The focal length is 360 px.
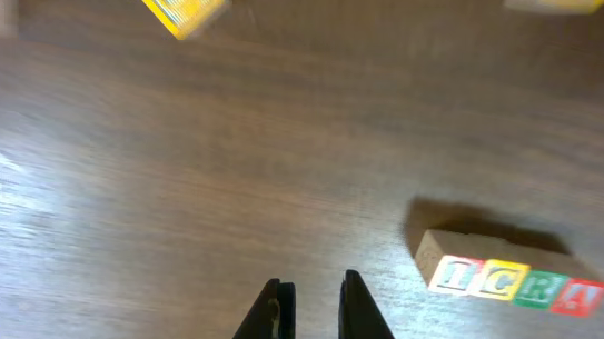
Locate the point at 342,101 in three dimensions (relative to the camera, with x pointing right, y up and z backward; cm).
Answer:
(2.4, 4.0, -21.5)

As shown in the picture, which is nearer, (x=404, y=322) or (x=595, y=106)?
(x=595, y=106)

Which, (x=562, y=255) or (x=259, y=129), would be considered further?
(x=562, y=255)

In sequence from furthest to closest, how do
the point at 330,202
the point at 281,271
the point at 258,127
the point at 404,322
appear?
the point at 404,322, the point at 281,271, the point at 330,202, the point at 258,127

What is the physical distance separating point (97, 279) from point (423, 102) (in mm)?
253

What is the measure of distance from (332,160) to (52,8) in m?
0.174

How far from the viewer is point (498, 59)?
0.209 meters

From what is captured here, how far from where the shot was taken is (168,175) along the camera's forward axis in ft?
0.749

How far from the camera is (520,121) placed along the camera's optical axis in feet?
0.736

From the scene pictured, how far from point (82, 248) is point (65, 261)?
0.018 metres

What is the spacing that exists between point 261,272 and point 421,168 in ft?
0.436

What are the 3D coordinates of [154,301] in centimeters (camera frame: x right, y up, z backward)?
(-10.9, -9.8, -26.7)

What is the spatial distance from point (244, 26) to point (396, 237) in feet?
0.556

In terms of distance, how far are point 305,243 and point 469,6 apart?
17.8 centimetres

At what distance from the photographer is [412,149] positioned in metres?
0.229

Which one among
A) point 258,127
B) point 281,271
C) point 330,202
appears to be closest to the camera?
point 258,127

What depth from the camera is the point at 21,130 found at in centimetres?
21.3

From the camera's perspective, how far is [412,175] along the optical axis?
0.773 ft

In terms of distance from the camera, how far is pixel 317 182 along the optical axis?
0.770 ft

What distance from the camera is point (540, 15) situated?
0.658 ft

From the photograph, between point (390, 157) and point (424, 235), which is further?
point (424, 235)

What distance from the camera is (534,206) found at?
9.78 inches

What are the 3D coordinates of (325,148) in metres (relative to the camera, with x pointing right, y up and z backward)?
(0.015, 0.013, -0.226)
